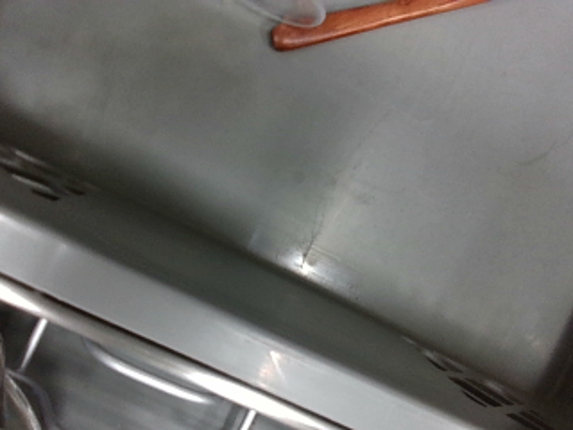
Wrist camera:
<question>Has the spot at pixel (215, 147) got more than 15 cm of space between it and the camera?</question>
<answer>Yes.</answer>
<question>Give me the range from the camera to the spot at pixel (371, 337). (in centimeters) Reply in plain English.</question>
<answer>The distance from the camera to the spot at pixel (371, 337) is 22.0 cm.</answer>
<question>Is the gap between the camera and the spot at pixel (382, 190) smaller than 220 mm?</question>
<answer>No.</answer>
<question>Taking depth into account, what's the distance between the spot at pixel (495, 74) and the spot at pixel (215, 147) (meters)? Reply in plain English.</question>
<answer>A string stretched from the spot at pixel (495, 74) to the spot at pixel (215, 147) would measure 0.146 m.</answer>
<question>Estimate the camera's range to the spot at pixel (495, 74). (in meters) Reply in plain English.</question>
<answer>From where the picture was taken, the spot at pixel (495, 74) is about 0.279 m away.</answer>
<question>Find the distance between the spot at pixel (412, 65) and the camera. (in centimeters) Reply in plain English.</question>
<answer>Measured from the camera, the spot at pixel (412, 65) is 27.2 cm away.</answer>
